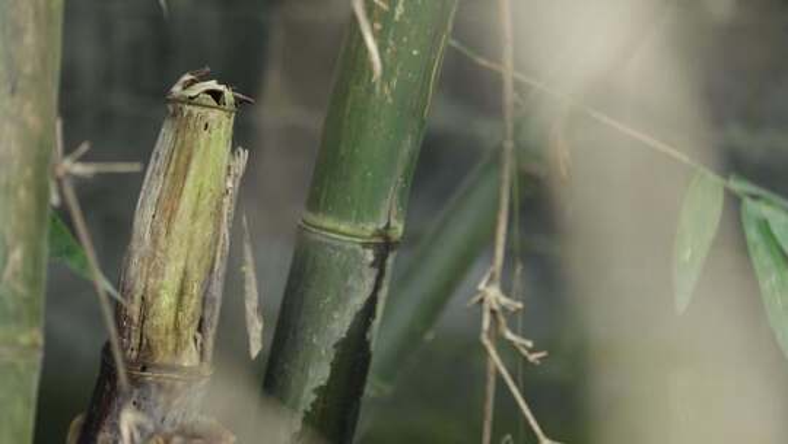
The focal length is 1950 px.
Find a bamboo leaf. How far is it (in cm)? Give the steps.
Pixel: (695, 234)
Opposite edges: (677, 311), (708, 174)
Size in the image = sqrt((708 - 677)^2 + (311 - 174)^2) = 140 px
Real size ≈ 11.4 cm
Depth = focal length * real size / size in the image = 1950 * 11.4 / 140 = 158.8 cm
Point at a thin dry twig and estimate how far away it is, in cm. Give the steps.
Pixel: (593, 113)
Opposite edges: (450, 43), (727, 183)
Size in the image = sqrt((727 - 450)^2 + (183 - 43)^2) = 310 px
Real size ≈ 24.1 cm
Depth = focal length * real size / size in the image = 1950 * 24.1 / 310 = 151.6 cm
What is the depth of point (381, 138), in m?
1.444
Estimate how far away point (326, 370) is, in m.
1.485
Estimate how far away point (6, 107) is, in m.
1.197
